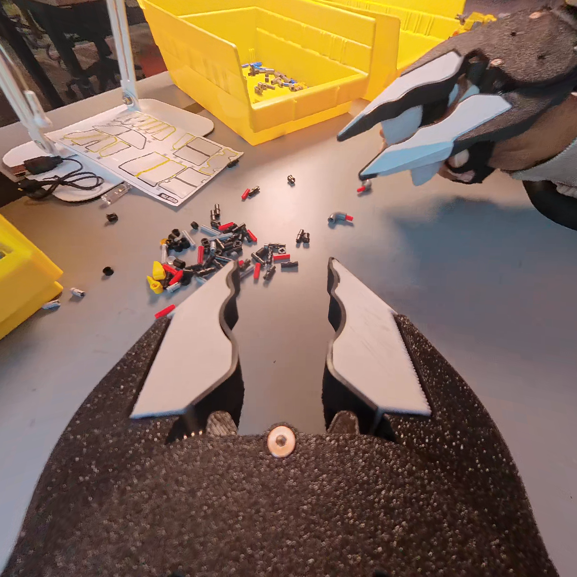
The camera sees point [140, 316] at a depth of 19 centimeters.
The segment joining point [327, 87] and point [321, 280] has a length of 28 centimeters.
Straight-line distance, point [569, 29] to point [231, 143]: 32 centimeters.
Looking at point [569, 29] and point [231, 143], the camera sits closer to point [569, 29].
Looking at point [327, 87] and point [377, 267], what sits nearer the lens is point [377, 267].
